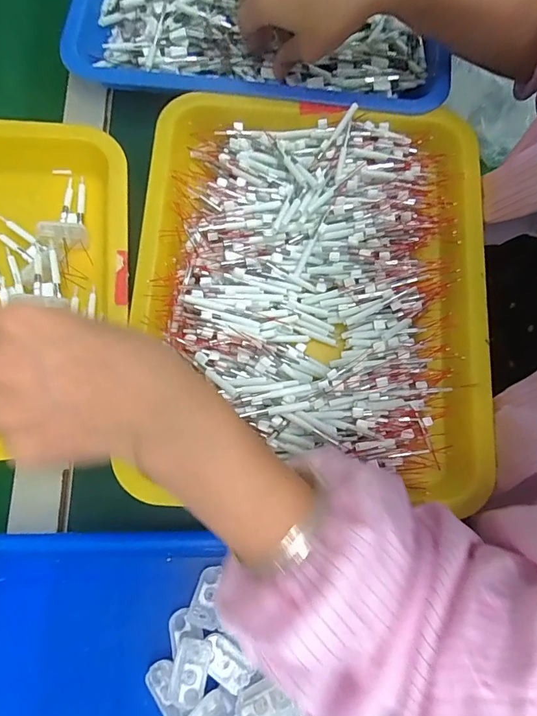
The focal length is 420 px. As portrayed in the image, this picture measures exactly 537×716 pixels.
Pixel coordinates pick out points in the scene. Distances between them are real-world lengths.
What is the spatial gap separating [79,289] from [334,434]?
0.229m

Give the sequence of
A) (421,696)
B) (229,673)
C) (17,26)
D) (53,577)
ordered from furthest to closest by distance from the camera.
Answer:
(17,26) → (53,577) → (229,673) → (421,696)

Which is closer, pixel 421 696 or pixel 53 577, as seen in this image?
pixel 421 696

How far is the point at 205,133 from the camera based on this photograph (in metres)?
0.373

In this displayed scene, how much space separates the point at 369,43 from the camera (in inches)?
14.78

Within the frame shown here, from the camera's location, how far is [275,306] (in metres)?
0.328

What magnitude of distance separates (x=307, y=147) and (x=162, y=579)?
1.189 feet

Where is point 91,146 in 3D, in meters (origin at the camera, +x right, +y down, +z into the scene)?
(-0.141, -0.168, 0.354)

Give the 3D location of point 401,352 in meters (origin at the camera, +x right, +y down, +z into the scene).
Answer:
(0.099, -0.003, 0.311)

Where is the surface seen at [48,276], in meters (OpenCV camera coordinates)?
(-0.174, -0.063, 0.342)

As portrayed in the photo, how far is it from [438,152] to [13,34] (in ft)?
2.325

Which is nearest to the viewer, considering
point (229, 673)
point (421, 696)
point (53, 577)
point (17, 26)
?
point (421, 696)

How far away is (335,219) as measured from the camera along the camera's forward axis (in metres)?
0.340

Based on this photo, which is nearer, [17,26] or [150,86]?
[150,86]

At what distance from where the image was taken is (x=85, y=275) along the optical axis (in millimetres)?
344

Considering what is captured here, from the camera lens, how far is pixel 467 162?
1.199ft

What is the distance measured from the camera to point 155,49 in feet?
1.248

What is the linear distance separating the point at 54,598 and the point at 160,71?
426 millimetres

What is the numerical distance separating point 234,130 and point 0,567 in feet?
1.254

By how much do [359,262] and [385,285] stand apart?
0.089 feet

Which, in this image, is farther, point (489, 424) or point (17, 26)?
point (17, 26)

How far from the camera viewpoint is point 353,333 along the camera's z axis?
1.085ft

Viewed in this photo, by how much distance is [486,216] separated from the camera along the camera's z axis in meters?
0.331
